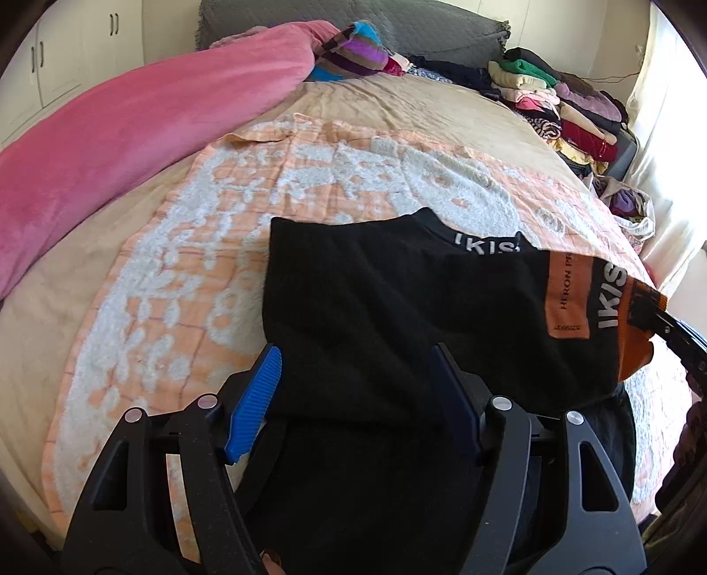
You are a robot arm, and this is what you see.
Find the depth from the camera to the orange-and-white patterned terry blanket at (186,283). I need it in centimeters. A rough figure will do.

22 cm

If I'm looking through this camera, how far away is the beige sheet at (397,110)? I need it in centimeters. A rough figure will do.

62 cm

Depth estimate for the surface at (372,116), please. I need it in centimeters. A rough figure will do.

55 cm

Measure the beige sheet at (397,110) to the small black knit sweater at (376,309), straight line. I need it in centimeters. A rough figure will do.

65 cm

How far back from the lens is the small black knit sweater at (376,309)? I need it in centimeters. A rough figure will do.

19 cm

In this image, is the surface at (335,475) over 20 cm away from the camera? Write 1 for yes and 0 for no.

0

